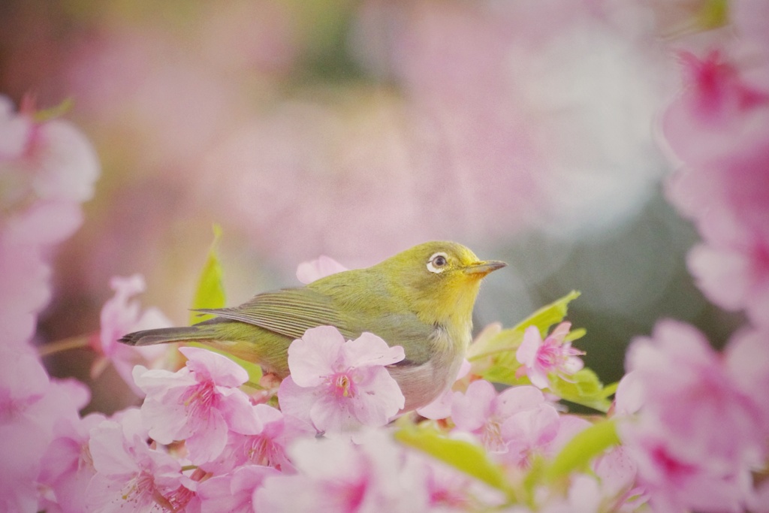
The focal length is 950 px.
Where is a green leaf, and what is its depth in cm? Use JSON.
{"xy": [217, 300], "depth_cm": 27.9}
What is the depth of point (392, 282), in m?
0.311
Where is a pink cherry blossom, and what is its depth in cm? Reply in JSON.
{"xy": [341, 380], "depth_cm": 23.1}
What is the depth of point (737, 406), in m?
0.179
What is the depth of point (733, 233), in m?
0.182
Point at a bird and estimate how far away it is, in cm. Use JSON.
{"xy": [359, 306], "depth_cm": 29.2}
